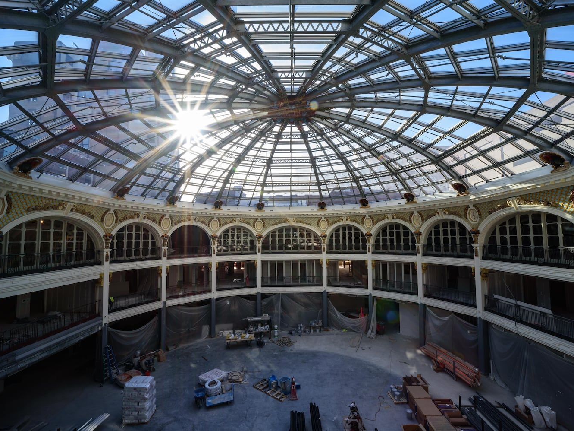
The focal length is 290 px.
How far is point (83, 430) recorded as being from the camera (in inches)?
526

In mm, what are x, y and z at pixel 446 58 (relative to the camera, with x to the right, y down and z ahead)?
(6248, -6134, 11224)

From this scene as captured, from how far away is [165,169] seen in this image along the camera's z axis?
20.9 meters

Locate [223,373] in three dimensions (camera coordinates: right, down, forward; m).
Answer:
(-4.04, 10.01, 18.31)

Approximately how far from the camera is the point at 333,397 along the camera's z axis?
16.6 metres

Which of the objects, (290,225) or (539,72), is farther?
(290,225)

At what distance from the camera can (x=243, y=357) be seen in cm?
2185

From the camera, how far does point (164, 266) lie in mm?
23896

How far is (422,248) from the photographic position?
78.7 ft

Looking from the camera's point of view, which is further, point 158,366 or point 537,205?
point 158,366

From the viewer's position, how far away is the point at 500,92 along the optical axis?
12070 millimetres

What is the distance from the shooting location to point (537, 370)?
1466 cm

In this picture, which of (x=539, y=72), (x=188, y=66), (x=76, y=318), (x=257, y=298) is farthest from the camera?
(x=257, y=298)

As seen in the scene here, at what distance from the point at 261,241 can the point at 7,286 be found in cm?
1876

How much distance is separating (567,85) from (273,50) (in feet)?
36.2

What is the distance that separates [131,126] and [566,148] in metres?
21.5

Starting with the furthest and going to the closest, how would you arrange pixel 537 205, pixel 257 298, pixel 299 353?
pixel 257 298
pixel 299 353
pixel 537 205

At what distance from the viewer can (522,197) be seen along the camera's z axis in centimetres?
1612

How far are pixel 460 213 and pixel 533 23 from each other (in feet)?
49.8

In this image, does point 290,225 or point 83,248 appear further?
point 290,225

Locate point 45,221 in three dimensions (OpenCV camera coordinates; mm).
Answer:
(-14506, 379, 17529)

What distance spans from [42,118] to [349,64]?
44.3 ft

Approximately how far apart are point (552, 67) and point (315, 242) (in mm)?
22936
